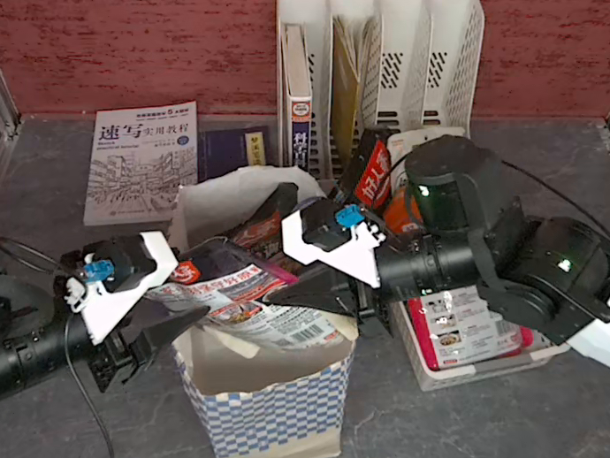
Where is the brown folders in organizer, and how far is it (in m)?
(354, 66), 0.986 m
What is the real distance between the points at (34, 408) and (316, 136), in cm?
65.7
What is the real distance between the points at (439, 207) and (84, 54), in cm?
86.8
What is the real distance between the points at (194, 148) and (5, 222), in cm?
34.4
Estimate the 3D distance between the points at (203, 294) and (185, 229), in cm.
25.8
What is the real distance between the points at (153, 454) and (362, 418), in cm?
28.4
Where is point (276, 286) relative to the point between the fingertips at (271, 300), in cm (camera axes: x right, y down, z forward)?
0.4, -1.6, -1.6
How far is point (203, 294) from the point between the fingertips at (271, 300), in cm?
6.4
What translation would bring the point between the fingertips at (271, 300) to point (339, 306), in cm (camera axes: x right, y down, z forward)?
6.0, -0.1, -3.2
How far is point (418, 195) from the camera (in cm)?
49.4
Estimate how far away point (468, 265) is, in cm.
51.4
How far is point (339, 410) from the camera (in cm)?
72.3
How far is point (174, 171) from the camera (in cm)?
113.3
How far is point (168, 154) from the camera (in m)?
1.153
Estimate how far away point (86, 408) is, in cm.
88.1
